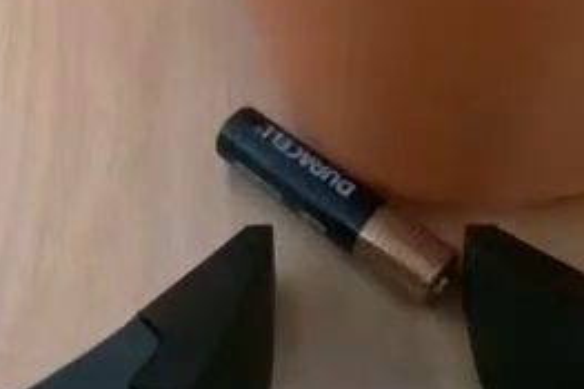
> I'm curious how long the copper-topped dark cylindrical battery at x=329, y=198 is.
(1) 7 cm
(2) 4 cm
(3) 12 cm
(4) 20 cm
2
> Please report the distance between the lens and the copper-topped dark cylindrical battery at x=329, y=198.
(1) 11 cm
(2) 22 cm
1
